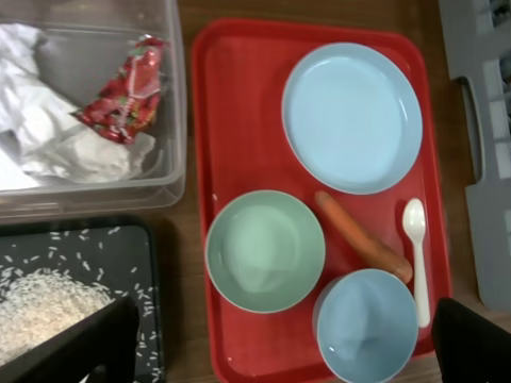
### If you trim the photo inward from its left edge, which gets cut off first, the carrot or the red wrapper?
the red wrapper

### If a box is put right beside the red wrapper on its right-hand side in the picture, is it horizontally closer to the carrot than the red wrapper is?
yes

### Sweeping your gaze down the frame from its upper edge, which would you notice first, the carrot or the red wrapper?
the red wrapper

